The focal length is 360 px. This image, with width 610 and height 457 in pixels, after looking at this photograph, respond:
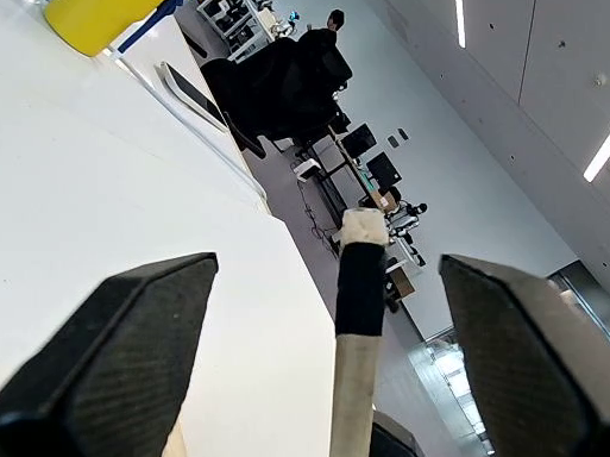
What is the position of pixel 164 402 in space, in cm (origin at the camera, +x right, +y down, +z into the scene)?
(-2.9, 3.6, 7.5)

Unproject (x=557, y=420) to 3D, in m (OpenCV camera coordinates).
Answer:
(0.036, 0.028, 0.049)

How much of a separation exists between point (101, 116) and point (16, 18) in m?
0.123

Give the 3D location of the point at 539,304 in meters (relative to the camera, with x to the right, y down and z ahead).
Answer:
(0.041, 0.013, 0.061)

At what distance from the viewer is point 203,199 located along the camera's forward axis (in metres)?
0.514

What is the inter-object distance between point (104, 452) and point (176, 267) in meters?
0.035

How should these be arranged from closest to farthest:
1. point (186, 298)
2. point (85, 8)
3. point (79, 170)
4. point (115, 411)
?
point (115, 411) → point (186, 298) → point (79, 170) → point (85, 8)

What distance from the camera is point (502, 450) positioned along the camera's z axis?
6.4 cm

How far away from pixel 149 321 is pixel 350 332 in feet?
0.160

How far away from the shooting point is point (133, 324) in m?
0.063

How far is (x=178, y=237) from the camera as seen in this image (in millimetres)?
405

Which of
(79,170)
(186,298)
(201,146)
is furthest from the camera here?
(201,146)

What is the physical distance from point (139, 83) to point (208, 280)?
0.571m

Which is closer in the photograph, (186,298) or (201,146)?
(186,298)

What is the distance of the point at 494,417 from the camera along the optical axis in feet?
0.222

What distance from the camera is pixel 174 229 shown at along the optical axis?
0.408m

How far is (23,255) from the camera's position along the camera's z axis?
24.5 cm

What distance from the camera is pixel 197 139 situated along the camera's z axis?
633 millimetres

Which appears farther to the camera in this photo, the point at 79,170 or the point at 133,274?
the point at 79,170

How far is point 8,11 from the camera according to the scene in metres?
0.392

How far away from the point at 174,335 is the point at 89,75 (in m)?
0.491

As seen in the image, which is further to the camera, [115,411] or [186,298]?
[186,298]

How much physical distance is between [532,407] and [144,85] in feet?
2.105
